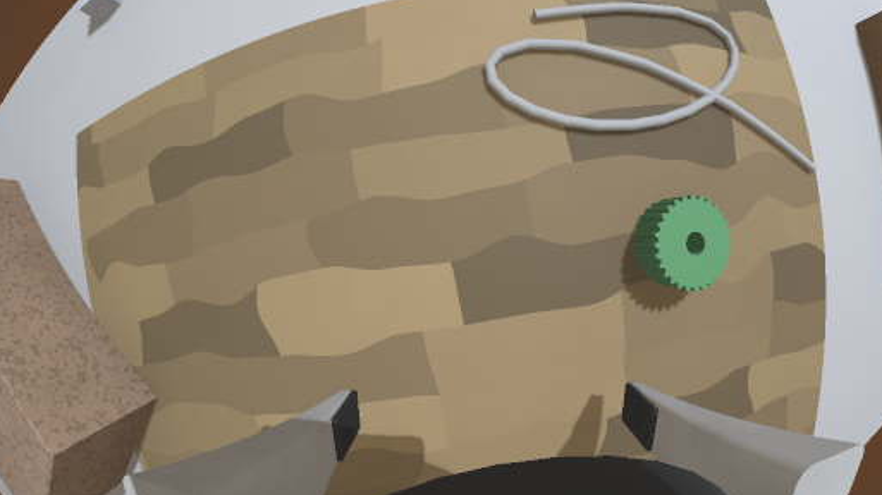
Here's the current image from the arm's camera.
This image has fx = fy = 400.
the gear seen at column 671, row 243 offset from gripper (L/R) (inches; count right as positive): 2.6
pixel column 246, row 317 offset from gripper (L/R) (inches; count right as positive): -4.3
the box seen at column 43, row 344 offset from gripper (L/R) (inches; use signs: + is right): -8.6
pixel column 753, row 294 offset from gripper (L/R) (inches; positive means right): 5.1
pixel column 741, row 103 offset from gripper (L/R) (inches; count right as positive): 4.9
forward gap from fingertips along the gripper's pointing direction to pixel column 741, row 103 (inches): 0.9
